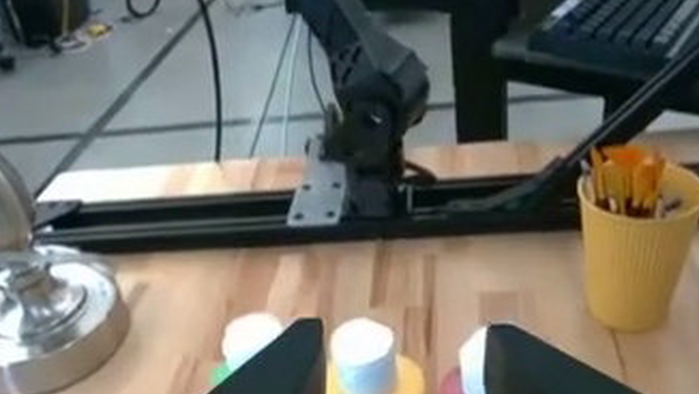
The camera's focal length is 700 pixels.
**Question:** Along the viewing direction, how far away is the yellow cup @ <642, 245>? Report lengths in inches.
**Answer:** 17.8 in.

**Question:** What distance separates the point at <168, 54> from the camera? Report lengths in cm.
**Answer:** 384.6 cm.

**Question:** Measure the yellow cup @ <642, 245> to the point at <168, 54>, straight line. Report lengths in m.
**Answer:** 3.686 m.

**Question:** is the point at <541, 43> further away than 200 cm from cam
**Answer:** No.

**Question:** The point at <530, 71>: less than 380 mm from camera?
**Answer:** No.

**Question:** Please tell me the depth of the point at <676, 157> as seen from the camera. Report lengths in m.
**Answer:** 0.699 m.

